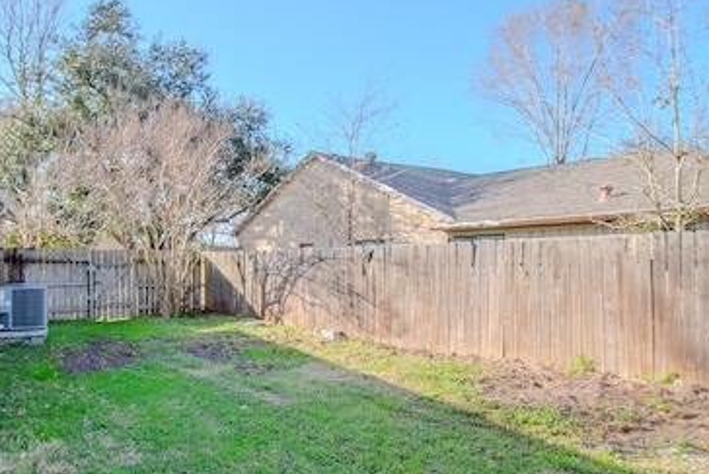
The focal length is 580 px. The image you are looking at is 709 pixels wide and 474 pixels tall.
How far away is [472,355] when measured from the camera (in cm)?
872

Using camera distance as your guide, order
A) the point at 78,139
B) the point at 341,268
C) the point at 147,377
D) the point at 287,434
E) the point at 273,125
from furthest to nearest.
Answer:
the point at 273,125, the point at 78,139, the point at 341,268, the point at 147,377, the point at 287,434

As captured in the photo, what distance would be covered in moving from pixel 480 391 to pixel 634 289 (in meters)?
2.21

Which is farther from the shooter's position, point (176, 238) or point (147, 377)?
point (176, 238)

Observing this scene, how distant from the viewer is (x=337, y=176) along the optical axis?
16450 mm

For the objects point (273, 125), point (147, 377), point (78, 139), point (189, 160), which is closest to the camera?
point (147, 377)

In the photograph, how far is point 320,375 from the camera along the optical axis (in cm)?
723

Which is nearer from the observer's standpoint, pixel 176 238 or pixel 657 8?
pixel 657 8

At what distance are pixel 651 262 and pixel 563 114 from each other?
14987 mm

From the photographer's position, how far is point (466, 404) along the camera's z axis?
5921 mm

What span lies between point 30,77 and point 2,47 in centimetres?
120

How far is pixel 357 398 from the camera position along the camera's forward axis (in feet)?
19.6

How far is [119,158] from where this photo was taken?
14.1 m

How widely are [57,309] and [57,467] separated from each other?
11131 millimetres

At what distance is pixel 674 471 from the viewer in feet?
13.8

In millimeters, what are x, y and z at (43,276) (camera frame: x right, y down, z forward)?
(-7652, 935, 13126)

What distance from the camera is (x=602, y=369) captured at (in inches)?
290

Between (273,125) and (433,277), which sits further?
(273,125)

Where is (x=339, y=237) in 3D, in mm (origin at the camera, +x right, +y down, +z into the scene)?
(-510, 16, 16507)

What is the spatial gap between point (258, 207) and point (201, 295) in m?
4.45

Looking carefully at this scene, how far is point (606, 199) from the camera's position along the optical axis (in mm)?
13312

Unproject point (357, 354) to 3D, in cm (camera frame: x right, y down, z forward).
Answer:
(0, 182, 895)

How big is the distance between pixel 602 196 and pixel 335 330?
21.9 ft
